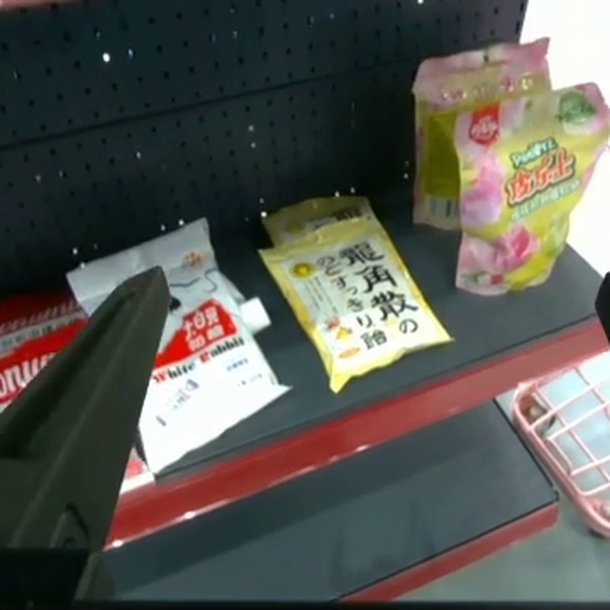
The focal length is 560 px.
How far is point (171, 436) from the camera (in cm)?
47.8
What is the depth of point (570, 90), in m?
0.525
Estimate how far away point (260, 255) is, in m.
0.633
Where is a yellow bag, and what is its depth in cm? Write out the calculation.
Position in the image: (370, 322)
Edges: (302, 324), (406, 269)
Size in the image = √((406 − 302)² + (324 − 269)²) = 118 px
Physical size ≈ 12.6 cm
Distance = focal length × physical size ÷ size in the image = 560 × 12.6 ÷ 118 = 59.8 cm
